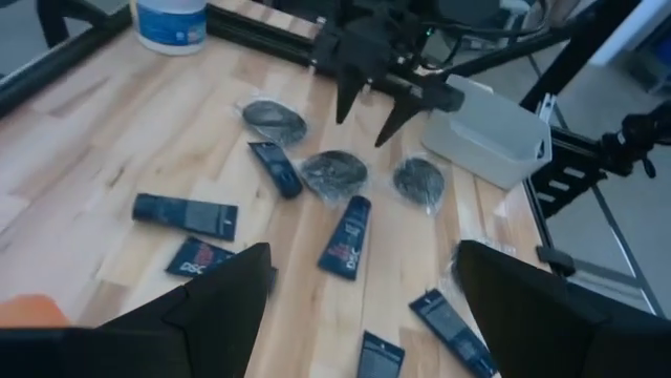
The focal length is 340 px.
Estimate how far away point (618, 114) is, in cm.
315.4
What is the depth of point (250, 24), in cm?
64.6
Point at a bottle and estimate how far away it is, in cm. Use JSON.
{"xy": [169, 19], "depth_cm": 50.3}
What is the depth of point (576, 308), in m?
0.064
